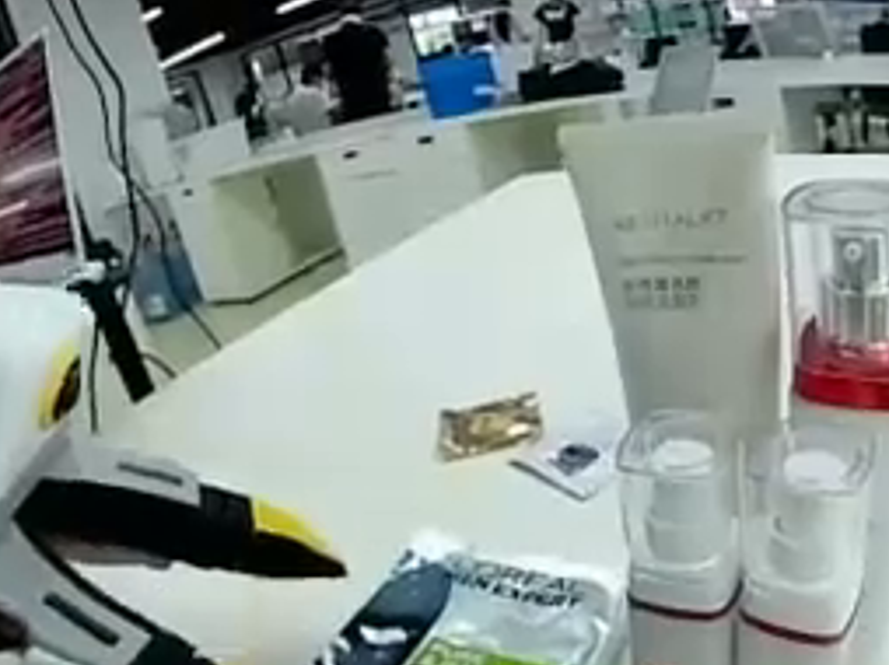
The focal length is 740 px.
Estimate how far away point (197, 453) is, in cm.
55.2
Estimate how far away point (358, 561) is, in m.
0.370
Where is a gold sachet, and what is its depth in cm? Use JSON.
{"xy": [491, 421], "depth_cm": 45.9}
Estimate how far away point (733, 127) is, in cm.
15.6
